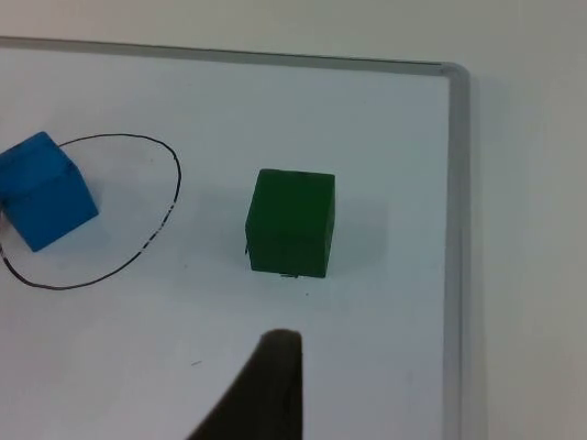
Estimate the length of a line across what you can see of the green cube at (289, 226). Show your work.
Actual size ≈ 6.7 cm
Opposite edges: (285, 275), (294, 171)
Size in the image = √((294 - 285)² + (275 - 171)²) = 104 px
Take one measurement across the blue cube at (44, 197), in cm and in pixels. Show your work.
Actual size ≈ 6.6 cm
Opposite edges: (13, 146), (66, 233)
Size in the image = √((66 - 13)² + (233 - 146)²) = 102 px
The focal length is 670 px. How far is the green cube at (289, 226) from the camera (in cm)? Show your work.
Depth = focal length · actual size / size in the image = 670 · 6.7 / 104 = 43.2 cm
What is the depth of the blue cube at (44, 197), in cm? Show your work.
Depth = focal length · actual size / size in the image = 670 · 6.6 / 102 = 43.4 cm
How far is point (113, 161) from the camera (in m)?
0.506
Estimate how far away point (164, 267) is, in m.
0.438
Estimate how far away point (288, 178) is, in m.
0.416
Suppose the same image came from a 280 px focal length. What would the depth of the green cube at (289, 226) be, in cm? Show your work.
Depth = focal length · actual size / size in the image = 280 · 6.7 / 104 = 18.0 cm
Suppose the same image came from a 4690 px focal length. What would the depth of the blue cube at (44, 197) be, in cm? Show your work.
Depth = focal length · actual size / size in the image = 4690 · 6.6 / 102 = 303.5 cm
